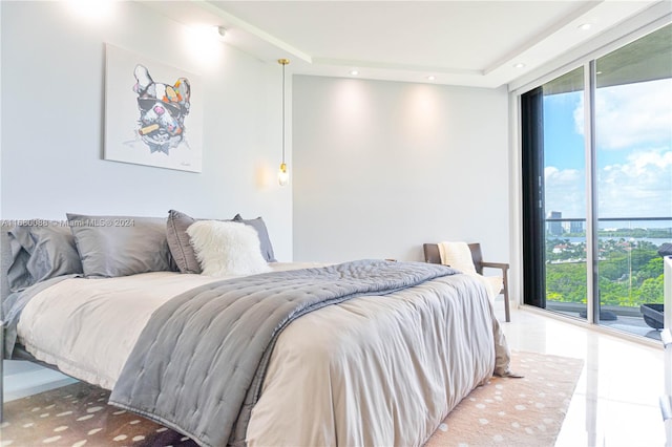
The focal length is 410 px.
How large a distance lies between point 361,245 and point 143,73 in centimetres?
271

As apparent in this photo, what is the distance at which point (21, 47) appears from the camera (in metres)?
2.35

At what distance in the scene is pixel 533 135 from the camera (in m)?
4.82

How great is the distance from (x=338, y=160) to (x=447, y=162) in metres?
1.36

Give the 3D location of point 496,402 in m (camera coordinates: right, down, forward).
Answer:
(0.87, 0.97, 2.21)

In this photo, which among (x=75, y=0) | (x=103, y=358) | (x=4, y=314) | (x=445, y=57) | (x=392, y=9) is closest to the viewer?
(x=103, y=358)

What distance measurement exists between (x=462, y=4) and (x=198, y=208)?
2656 millimetres

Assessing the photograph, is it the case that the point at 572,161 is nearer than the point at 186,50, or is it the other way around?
the point at 186,50

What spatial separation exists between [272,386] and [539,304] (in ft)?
14.4

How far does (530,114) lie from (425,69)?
1.46 meters

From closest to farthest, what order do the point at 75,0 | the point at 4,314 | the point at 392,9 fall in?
the point at 4,314, the point at 75,0, the point at 392,9

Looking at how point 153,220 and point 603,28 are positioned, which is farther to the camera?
point 603,28

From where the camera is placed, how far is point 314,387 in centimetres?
113

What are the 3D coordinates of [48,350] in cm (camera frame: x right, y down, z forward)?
(-135, 60, 192)

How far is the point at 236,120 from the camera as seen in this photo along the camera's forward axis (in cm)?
377

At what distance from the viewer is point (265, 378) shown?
1215 mm

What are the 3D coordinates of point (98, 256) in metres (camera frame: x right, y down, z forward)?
(-1.33, 0.19, 2.28)

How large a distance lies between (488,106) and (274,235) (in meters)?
3.08

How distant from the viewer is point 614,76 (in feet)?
12.4

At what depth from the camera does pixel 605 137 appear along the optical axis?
12.7 ft

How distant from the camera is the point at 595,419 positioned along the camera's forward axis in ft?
6.71

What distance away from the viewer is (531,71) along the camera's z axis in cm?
460

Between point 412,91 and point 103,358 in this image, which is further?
point 412,91
